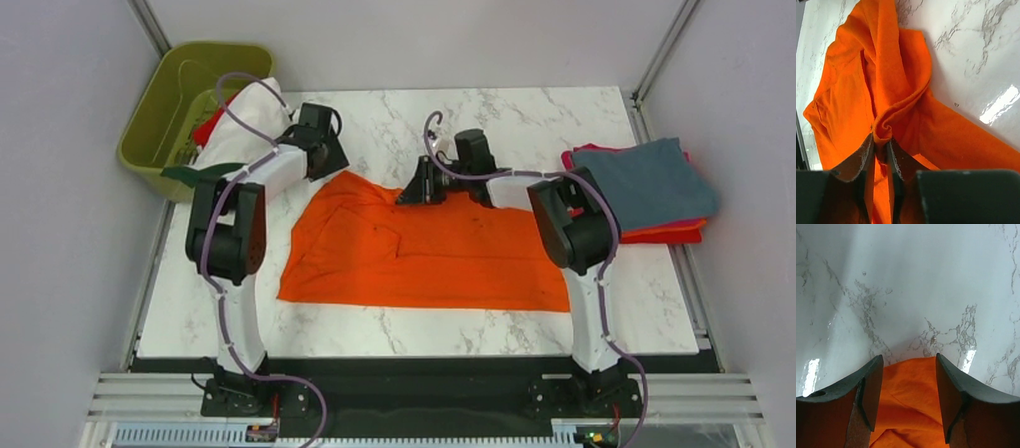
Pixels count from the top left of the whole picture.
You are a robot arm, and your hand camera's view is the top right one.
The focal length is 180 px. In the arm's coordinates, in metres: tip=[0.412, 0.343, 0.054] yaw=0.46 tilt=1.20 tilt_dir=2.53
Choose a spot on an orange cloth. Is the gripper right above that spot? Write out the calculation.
Orange cloth: at (888, 84)
Where the gripper would land: (913, 136)
Offset right in the picture ≈ 0.004 m
Offset up in the picture ≈ 0.045 m
Picture right, in the arm's axes = (cos(yaw), sin(yaw)) = (cos(0.46), sin(0.46)) = (0.896, 0.444)
Picture up, in the arm's axes = (-sin(yaw), cos(yaw)) = (-0.444, 0.896)
Move = offset right * picture right + offset up * picture up = 0.004 * (0.896, 0.444) + 0.045 * (-0.444, 0.896) = (-0.016, 0.042) m
New position = tip + move = (0.412, 0.343) + (-0.016, 0.042) = (0.396, 0.385) m
Distance to move = sqrt((-0.016)^2 + 0.042^2) = 0.045 m
Lined up (within 0.02 m)? 0.045 >= 0.02, so no
